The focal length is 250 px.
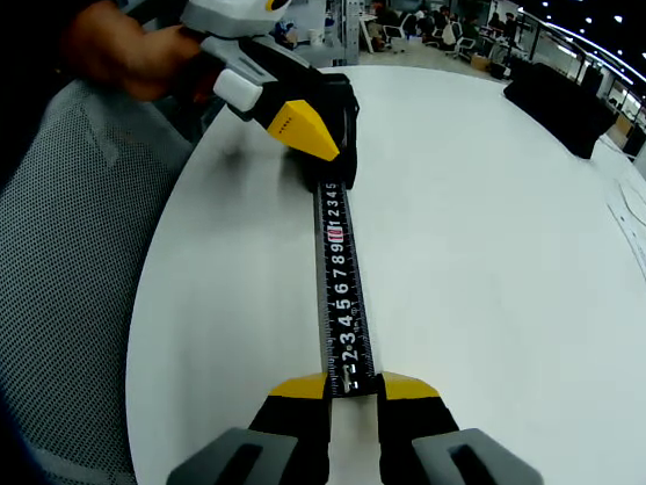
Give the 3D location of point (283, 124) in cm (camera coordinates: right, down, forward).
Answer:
(-2.7, -7.8, 15.0)

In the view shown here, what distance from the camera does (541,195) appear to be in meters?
0.184

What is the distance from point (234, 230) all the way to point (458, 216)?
0.178 meters

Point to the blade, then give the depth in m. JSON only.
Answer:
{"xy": [339, 276], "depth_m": 0.139}

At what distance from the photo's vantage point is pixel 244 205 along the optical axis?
0.203m

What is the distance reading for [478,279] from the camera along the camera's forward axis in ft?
0.470

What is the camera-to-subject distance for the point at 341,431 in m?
0.102

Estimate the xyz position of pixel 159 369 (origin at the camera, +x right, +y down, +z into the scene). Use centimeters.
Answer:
(-11.7, 8.5, 12.8)

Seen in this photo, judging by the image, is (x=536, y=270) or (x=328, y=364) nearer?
(x=328, y=364)

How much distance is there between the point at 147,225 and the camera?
222mm

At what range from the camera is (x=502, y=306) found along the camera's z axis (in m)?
0.129

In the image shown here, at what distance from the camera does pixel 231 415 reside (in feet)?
0.363

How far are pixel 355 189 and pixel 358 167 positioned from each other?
0.030 metres

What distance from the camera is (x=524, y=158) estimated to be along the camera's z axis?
22.1cm

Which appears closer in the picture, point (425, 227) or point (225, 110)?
point (425, 227)

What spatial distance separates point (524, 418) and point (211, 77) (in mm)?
325

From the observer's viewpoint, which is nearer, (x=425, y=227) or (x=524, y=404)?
(x=524, y=404)

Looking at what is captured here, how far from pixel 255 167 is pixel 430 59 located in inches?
171.55
